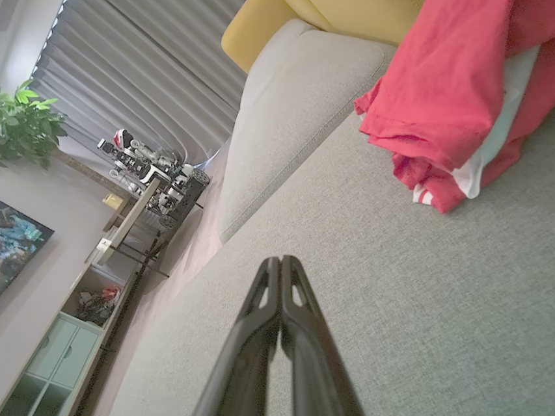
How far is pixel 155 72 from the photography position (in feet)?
11.557

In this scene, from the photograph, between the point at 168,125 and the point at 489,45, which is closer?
the point at 489,45

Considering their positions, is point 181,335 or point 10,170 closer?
point 181,335

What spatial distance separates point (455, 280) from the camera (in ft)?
0.584

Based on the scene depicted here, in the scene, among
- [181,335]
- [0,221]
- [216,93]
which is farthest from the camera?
[216,93]

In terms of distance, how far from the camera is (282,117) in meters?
0.743

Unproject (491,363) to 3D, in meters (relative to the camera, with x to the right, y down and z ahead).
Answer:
(0.099, 0.072, 0.147)

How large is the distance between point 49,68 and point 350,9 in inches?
155.67

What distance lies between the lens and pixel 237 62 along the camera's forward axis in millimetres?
2641

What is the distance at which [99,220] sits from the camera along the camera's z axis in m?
3.319

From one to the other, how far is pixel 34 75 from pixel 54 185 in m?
1.347

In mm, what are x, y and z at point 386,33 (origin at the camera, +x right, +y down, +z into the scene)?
(212, -339, 626)

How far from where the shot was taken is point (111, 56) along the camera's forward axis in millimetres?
3427

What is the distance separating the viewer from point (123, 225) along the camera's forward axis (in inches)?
92.94

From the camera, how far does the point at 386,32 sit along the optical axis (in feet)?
2.054

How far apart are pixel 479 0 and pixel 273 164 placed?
521mm

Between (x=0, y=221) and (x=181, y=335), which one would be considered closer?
(x=181, y=335)

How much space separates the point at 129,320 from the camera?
258.2cm

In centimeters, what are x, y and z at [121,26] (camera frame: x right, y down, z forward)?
(-160.0, -186.0, 327.7)

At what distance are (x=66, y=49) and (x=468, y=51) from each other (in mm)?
4272

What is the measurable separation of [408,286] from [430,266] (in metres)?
0.018

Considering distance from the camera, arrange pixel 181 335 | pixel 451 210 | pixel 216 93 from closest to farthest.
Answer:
pixel 451 210
pixel 181 335
pixel 216 93

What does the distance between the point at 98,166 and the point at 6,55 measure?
141.8 cm
